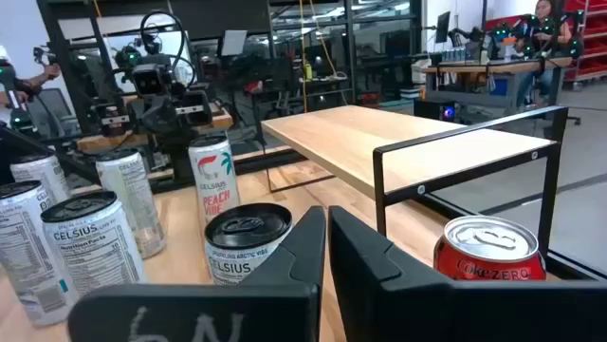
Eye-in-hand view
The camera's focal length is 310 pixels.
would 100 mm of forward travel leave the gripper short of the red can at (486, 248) nope
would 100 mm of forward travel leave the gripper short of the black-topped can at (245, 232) nope
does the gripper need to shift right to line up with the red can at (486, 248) yep
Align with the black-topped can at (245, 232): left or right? left
